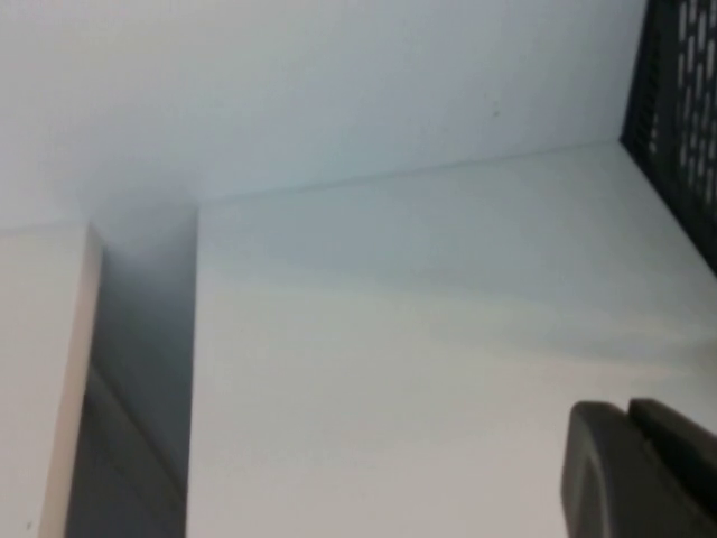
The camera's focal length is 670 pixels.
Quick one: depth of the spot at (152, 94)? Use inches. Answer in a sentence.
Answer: The camera is 21.8in from the spot at (152, 94).
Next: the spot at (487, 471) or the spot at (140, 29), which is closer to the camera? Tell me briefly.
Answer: The spot at (487, 471), by the look of it.
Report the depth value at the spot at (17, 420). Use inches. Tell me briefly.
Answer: Roughly 19.2in from the viewpoint.
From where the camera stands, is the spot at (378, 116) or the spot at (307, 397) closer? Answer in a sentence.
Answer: The spot at (307, 397) is the nearer one.
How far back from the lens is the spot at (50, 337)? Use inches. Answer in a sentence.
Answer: It's about 21.3in away.
